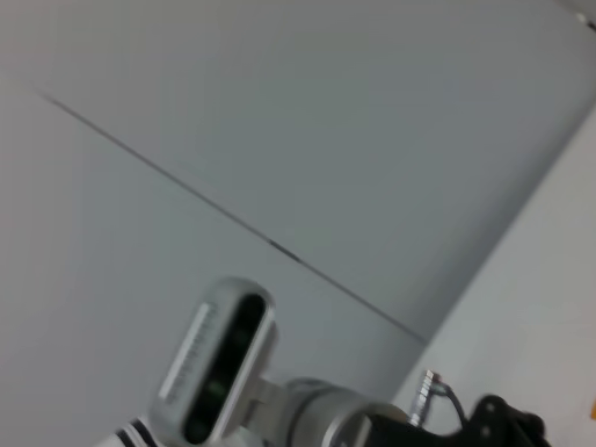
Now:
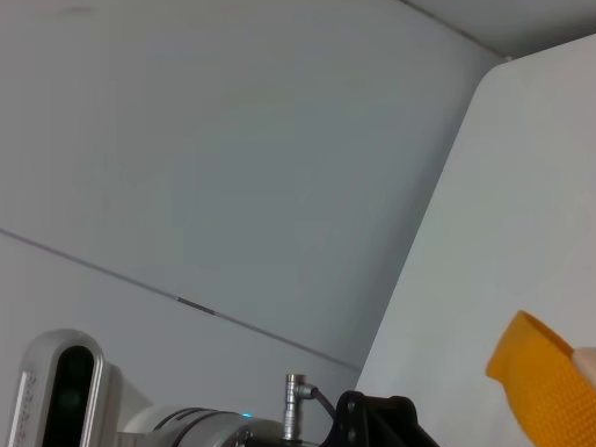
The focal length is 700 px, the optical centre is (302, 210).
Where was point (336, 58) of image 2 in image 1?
[468, 38]
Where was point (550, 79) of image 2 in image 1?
out of view
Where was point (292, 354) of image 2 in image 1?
[364, 314]
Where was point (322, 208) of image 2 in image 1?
[422, 182]
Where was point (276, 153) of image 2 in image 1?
[389, 121]
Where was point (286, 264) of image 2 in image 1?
[376, 228]
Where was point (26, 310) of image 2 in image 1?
[132, 222]
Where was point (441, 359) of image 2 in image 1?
[517, 349]
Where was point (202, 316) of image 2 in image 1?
[288, 261]
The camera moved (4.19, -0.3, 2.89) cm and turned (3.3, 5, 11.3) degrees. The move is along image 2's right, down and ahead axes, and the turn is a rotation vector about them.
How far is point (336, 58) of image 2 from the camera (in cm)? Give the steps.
In image 1: (468, 38)
Lens distortion: small
Without the rotation = (468, 38) rotated by (-3.3, -5, -11.3) degrees = (371, 60)
Disparity in x = 371 - 336 = 35 px
Pixels from centre = 371 - 302 = 69 px
Depth = (focal length * move right - pixels from centre * move ahead) / disparity = (700 * 4.19 - 69 * 2.89) / 35 = (2933 - 199.41) / 35 = 2733.59 / 35 = 78.1 cm
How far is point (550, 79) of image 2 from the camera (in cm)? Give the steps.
In image 1: out of view, so can't triangulate
Depth ~ 65.8 cm
